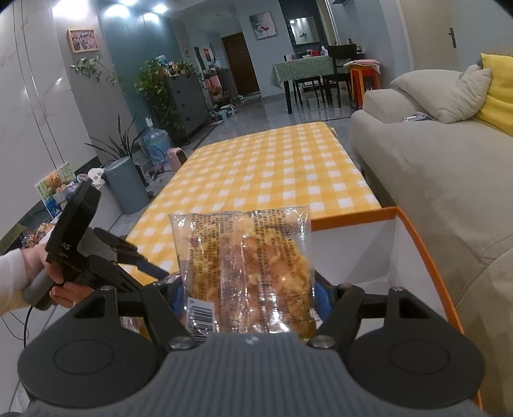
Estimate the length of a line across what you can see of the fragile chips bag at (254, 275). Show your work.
Real size ~ 6.7 cm
Edges: (183, 279), (312, 272)
Size in the image = sqrt((312 - 183)**2 + (279 - 272)**2) = 129 px
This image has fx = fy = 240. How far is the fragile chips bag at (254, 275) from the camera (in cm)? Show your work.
Depth = focal length * real size / size in the image = 240 * 6.7 / 129 = 12.5 cm
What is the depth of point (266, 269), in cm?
12.1
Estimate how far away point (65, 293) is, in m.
0.19
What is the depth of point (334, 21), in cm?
292.7
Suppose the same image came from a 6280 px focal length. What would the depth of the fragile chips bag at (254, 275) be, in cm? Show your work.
Depth = focal length * real size / size in the image = 6280 * 6.7 / 129 = 326.2 cm
